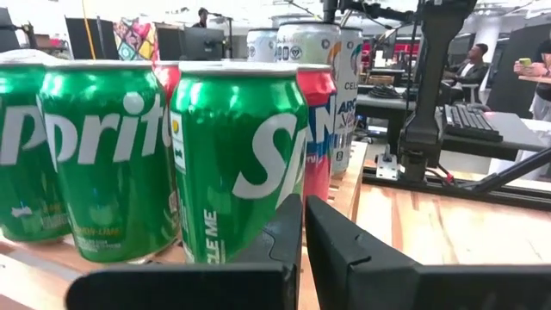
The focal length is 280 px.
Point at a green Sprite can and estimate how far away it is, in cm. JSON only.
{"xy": [33, 214], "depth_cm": 18.0}
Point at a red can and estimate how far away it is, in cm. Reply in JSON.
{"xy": [316, 83], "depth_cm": 17.9}
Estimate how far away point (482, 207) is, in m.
0.588
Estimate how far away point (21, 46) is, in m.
2.618
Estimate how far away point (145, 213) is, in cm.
16.6
